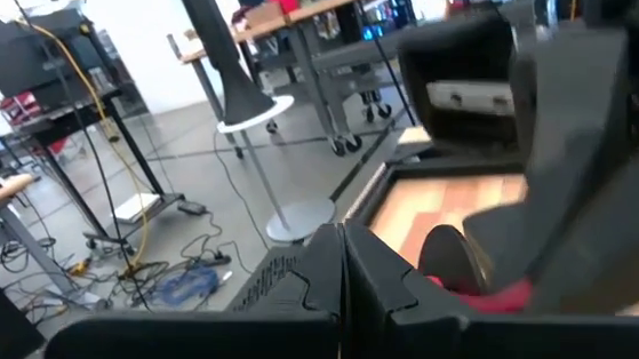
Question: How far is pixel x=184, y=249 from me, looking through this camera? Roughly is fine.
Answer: 2.2 m

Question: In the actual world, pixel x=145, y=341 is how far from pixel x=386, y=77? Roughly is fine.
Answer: 2.6 m

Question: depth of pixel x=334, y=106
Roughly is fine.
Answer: 2.5 m

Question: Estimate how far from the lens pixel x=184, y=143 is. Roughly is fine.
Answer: 4.1 m

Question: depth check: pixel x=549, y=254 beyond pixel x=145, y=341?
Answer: yes

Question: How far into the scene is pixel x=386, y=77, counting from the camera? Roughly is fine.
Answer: 2.5 m

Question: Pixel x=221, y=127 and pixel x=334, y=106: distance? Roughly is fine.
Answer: 1.0 m

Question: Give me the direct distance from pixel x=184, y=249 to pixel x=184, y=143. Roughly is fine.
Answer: 2.3 m

